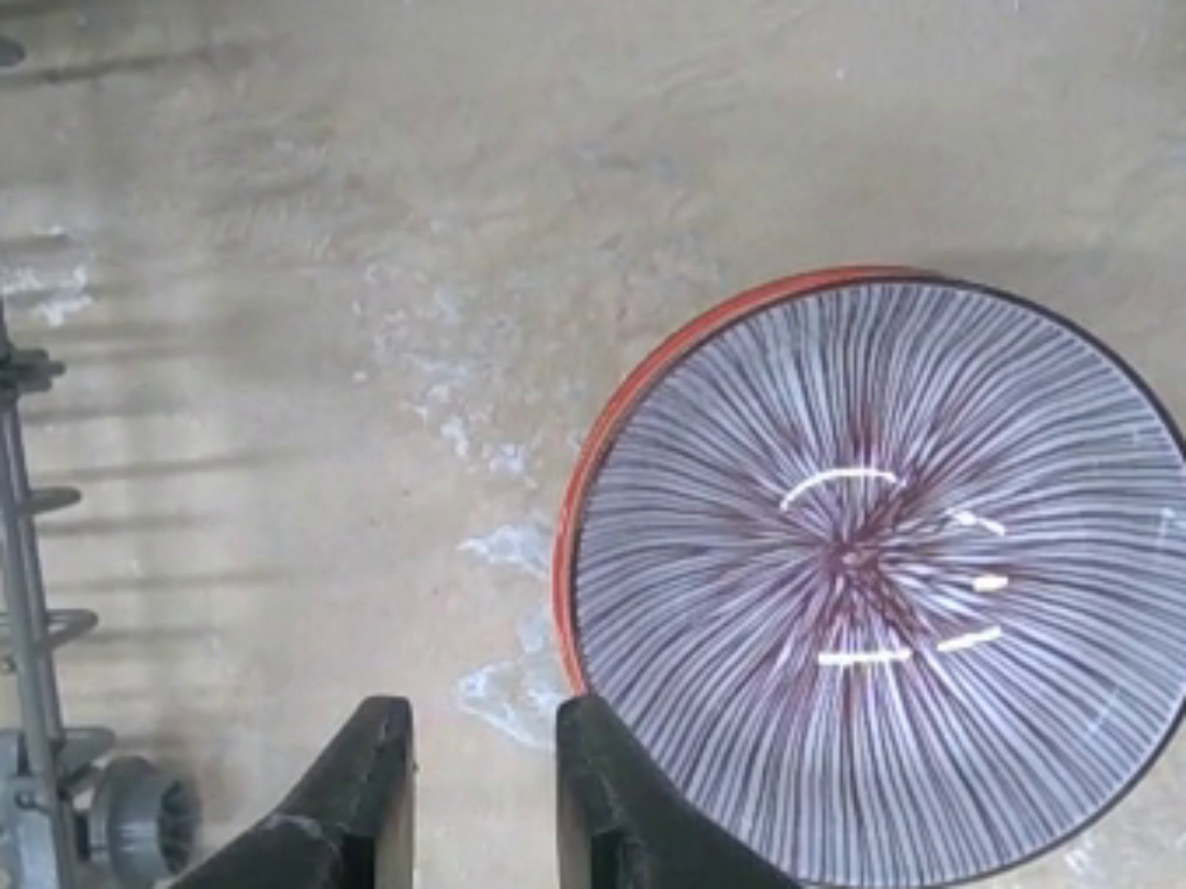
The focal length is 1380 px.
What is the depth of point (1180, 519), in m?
0.236
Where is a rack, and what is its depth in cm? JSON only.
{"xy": [68, 834], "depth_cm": 29.1}
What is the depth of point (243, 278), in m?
0.339
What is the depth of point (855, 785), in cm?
27.6
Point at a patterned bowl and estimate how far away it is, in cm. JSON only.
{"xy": [883, 554], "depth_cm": 28.6}
